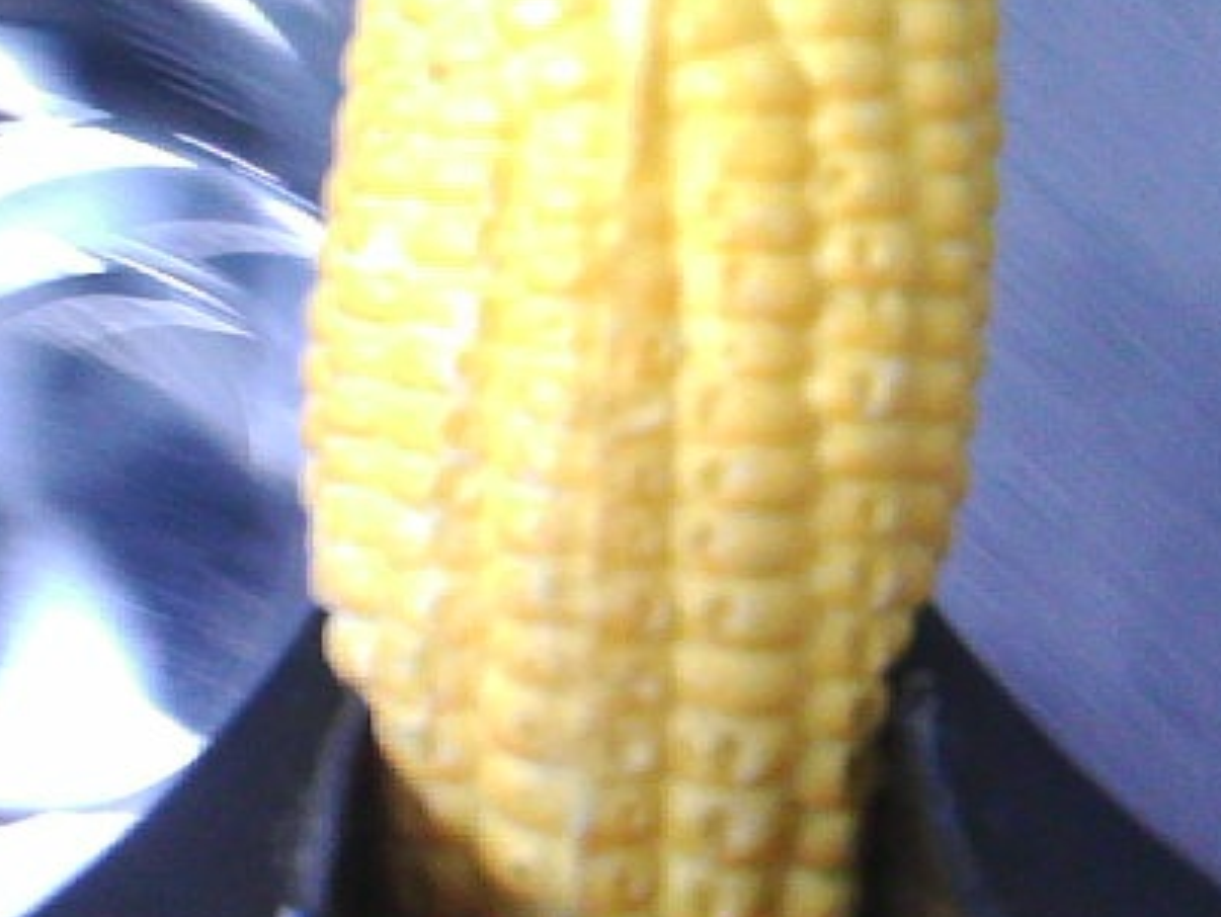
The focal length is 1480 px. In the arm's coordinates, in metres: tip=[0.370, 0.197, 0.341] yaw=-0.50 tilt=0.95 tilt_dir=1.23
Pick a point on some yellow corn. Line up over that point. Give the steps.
Yellow corn: pixel (669, 250)
Where the gripper would land: (582, 651)
Gap right in the image ≈ 0.016 m
Gap up in the image ≈ 0.006 m
Image right, in the arm's axes = (cos(yaw), sin(yaw)) = (cos(-0.50), sin(-0.50)) = (0.878, -0.479)
Image up, in the arm's axes = (-sin(yaw), cos(yaw)) = (0.479, 0.878)
Move = gap right × image right + gap up × image up = 0.016 × (0.878, -0.479) + 0.006 × (0.479, 0.878) = (0.017, -0.002) m
Target = tip + move = (0.370, 0.197) + (0.017, -0.002) = (0.387, 0.195) m
Distance to move = √(0.017² + (-0.002)²) = 0.017 m
Lined up before moving (within 0.02 m)? 0.017 < 0.02, so yes
